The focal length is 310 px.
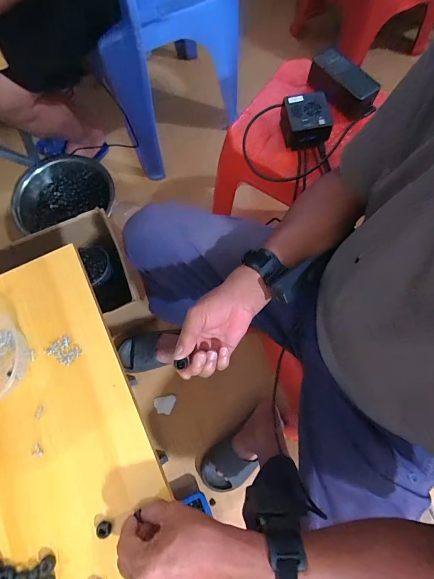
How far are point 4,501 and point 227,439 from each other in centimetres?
54.4

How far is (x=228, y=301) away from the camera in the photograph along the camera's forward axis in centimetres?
39.5

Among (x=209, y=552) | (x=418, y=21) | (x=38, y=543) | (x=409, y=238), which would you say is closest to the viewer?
(x=409, y=238)

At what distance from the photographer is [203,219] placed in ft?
1.721

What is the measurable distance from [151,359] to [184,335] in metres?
0.508

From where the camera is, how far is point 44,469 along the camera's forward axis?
399mm

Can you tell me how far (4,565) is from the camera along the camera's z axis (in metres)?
0.361

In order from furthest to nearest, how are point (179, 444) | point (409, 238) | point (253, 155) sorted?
point (179, 444) → point (253, 155) → point (409, 238)

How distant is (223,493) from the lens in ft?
2.617

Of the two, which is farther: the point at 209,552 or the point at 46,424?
the point at 46,424

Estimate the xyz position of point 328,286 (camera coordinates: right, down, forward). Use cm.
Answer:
(14.8, -0.5, 40.5)

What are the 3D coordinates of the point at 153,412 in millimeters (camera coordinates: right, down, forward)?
(-180, 348, 874)

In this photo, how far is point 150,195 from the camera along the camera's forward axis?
3.477 feet

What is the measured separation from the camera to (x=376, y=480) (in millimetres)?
429

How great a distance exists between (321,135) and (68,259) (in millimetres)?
460

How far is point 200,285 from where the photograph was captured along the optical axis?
21.15 inches

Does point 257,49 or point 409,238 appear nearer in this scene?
point 409,238

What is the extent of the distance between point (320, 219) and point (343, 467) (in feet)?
1.189

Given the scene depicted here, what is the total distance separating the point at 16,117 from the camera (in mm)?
733

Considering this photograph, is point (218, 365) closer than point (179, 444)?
Yes

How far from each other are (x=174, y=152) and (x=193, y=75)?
299mm

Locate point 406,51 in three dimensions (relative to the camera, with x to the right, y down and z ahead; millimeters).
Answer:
(640, -804, 1037)

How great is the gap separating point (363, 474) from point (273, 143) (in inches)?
21.84
